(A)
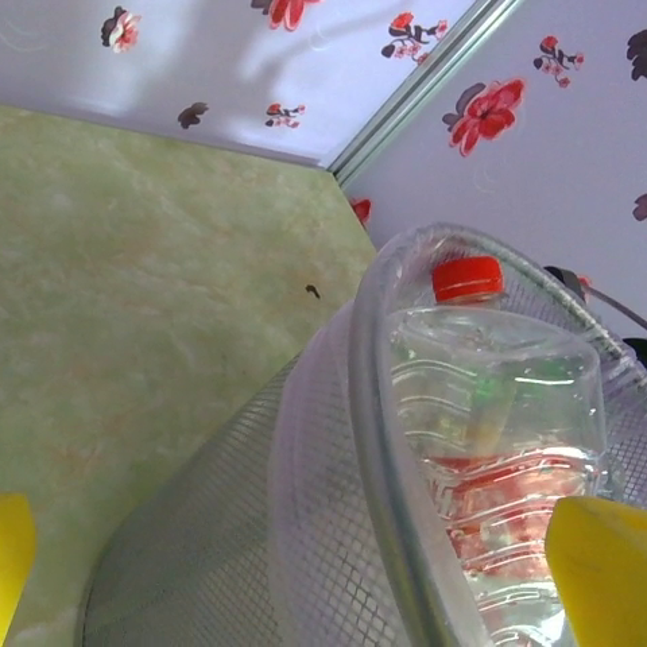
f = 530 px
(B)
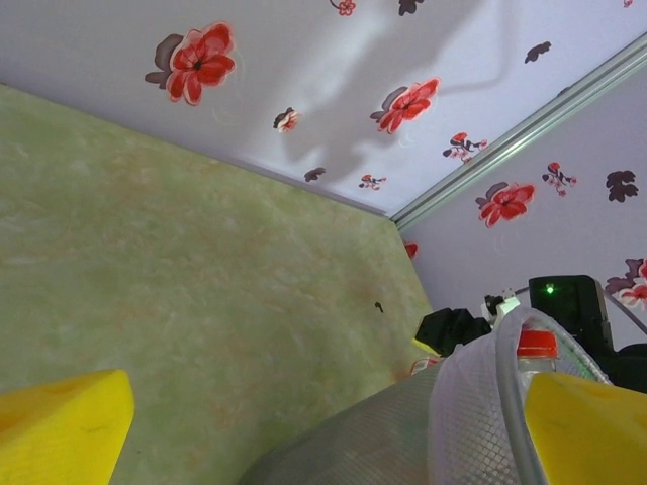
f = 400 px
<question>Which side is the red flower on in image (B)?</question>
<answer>Left</answer>
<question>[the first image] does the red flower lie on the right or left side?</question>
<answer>Right</answer>
